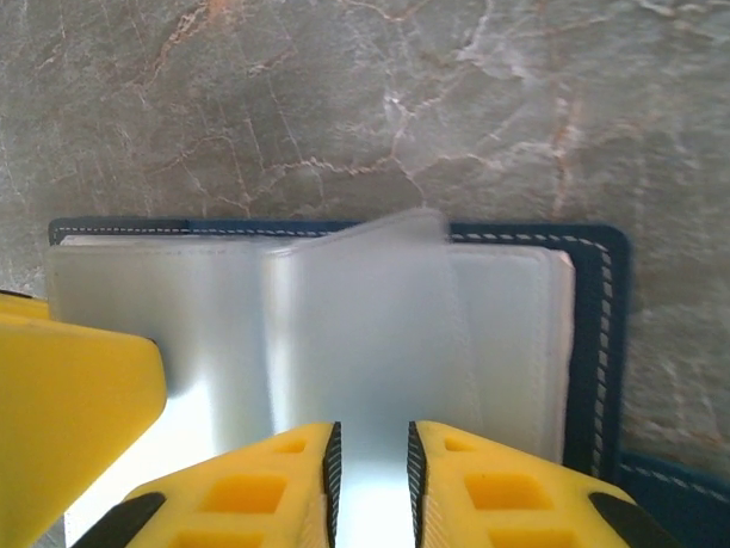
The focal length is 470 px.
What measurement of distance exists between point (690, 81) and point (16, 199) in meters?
0.19

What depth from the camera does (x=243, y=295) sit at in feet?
0.35

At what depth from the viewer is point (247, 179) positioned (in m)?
0.11

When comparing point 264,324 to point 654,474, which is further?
point 264,324

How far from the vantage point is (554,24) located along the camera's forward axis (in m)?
0.08

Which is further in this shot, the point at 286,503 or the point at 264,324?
the point at 264,324

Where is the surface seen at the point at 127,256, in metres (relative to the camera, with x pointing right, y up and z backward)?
(-0.060, 0.005, -0.118)

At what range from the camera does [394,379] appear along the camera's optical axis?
3.65 inches

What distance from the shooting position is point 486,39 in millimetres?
85

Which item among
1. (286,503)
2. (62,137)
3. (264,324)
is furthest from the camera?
(62,137)

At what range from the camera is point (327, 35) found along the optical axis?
9.9cm

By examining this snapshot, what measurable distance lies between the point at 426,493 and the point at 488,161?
0.06 metres

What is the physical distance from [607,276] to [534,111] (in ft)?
0.10

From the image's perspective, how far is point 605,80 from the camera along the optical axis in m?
0.08

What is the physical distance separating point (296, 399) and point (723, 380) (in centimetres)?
8.0

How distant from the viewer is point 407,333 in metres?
0.09

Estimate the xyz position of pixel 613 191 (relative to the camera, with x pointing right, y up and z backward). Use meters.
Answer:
(0.043, 0.014, -0.079)
